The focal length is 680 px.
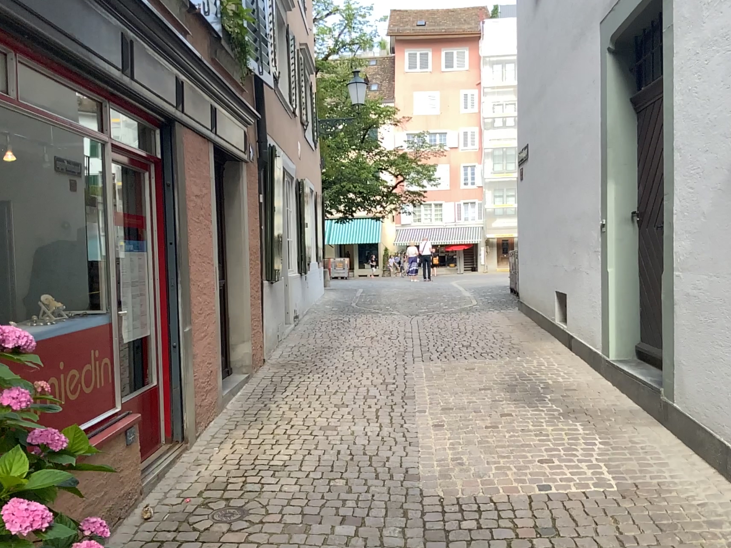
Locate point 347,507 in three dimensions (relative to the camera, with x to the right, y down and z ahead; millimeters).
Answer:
(-92, 1206, 3512)

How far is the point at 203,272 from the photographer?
491 cm

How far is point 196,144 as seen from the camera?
4.93 metres

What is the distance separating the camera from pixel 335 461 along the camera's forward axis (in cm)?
419

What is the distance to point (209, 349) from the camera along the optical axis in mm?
4997

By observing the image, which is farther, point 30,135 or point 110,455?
point 30,135

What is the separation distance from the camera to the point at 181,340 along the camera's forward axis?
179 inches

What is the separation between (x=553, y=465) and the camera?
398 centimetres

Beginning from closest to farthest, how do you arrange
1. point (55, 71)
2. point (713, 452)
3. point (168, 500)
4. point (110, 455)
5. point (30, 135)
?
point (55, 71) → point (110, 455) → point (168, 500) → point (713, 452) → point (30, 135)

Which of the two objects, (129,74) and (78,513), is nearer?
(78,513)

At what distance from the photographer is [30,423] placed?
1689 millimetres

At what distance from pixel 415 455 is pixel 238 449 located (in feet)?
3.76

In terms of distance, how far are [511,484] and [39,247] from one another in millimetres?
3338

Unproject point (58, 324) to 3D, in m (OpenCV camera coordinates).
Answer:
(-1.49, 0.24, 3.33)

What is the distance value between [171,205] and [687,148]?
327 centimetres

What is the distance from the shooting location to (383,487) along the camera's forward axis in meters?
3.77

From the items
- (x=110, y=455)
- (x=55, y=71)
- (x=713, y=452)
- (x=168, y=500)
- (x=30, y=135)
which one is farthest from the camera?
(x=30, y=135)

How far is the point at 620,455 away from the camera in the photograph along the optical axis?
4060mm

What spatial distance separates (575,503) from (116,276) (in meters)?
2.68

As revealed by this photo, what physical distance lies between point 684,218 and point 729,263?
712 millimetres

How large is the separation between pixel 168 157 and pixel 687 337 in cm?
348

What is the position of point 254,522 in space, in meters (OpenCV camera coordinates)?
(-0.54, 1.22, 3.32)
